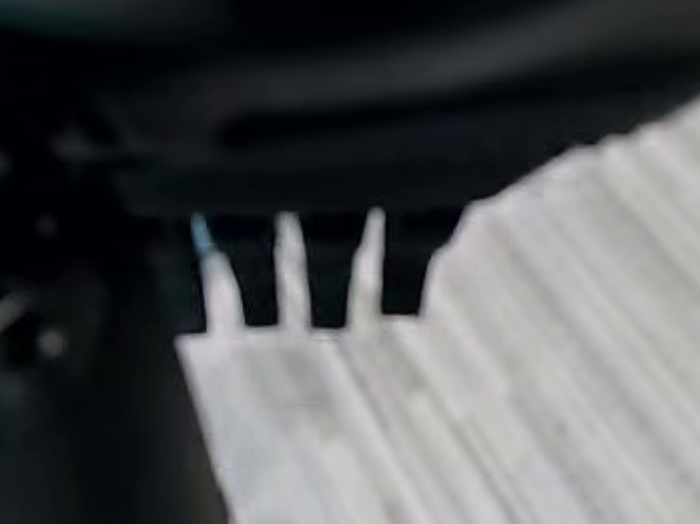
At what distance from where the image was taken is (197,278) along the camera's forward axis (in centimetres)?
11.3

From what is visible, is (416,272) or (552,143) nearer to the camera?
(552,143)

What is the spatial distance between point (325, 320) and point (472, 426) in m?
0.484

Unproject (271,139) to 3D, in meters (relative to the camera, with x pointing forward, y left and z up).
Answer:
(0.057, 0.007, 0.011)

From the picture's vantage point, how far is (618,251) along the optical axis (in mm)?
644

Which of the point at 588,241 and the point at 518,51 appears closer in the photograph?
the point at 518,51

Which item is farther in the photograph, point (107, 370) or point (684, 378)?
point (684, 378)

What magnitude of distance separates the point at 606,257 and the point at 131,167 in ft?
2.129

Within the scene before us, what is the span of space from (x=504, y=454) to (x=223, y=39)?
22.97 inches

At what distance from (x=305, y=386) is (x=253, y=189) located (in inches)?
23.00

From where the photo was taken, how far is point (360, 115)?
0.179 feet

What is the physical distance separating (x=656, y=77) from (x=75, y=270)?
59 millimetres

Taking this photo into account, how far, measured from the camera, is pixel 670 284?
0.621 m

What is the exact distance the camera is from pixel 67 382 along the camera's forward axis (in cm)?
6.3

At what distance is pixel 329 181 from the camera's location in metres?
0.062

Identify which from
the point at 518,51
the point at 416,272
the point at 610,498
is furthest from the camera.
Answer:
the point at 610,498

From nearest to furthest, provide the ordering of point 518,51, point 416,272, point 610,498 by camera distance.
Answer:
point 518,51 → point 416,272 → point 610,498

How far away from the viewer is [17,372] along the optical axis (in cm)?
6.0

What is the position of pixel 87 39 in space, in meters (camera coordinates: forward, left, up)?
(0.047, 0.020, 0.017)

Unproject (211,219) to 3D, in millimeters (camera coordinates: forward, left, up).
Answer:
(84, 19, 6)

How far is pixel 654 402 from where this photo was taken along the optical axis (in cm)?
57.4

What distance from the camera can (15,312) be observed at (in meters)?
0.062

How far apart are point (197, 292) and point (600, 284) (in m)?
0.588
